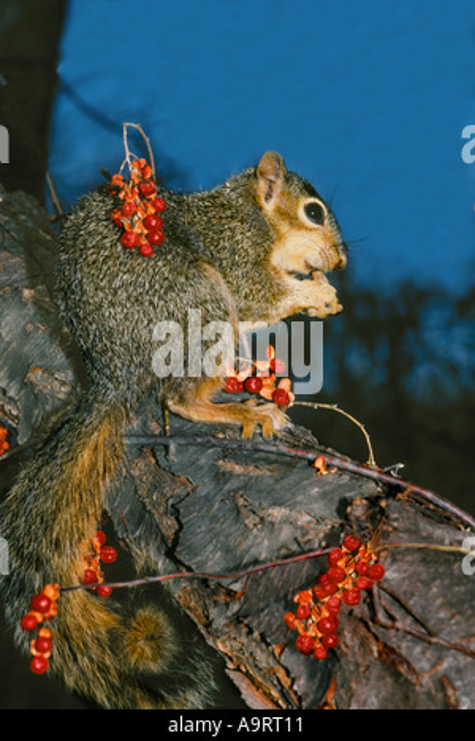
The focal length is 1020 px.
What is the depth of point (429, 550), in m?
0.530
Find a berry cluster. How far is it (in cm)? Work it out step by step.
Pixel: (333, 596)
Edges: (300, 649), (366, 545)
Size in the image = √((366 − 300)² + (649 − 545)²) = 123 px
Real size ≈ 6.3 cm
Distance = focal length × real size / size in the image = 1020 × 6.3 / 123 = 52.2 cm
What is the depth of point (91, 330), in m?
0.633
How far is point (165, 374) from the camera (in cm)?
63.7
